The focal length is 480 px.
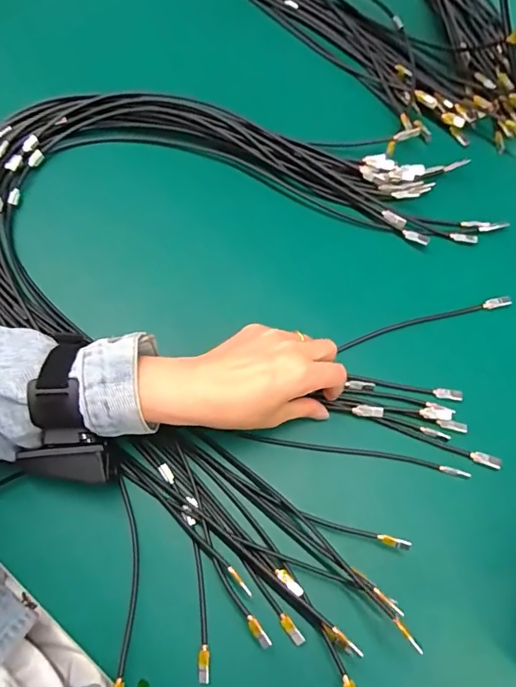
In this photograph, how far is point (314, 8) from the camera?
596 mm

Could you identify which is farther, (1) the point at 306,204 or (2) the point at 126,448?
(1) the point at 306,204

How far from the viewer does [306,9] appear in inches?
23.60

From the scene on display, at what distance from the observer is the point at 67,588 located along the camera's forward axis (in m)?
0.392

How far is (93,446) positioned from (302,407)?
0.159 metres

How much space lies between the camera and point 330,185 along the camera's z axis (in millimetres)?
493

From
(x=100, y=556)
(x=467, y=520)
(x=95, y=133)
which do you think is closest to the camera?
(x=467, y=520)

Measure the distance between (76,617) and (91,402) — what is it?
210mm

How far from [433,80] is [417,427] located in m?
0.377

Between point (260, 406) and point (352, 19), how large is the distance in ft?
1.620

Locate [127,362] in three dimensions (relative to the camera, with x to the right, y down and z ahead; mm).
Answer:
(-89, 15, 329)

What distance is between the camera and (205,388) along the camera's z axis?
32.6 cm

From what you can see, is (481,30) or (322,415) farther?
(481,30)

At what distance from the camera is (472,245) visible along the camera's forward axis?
47.0cm

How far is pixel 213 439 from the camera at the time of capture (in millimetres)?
385

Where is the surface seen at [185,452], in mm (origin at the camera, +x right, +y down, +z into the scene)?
(-59, 91, 381)

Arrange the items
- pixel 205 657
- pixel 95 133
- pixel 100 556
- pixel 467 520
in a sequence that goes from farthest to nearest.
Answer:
pixel 95 133, pixel 100 556, pixel 467 520, pixel 205 657

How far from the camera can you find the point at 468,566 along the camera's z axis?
353mm

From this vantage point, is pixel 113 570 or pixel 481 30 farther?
pixel 481 30

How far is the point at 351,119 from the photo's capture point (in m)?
0.778

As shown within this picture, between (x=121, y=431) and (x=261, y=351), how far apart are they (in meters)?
0.116

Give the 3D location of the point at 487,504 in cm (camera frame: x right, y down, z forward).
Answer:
(18.9, 13.4, 37.7)

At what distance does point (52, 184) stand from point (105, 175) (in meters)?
0.053
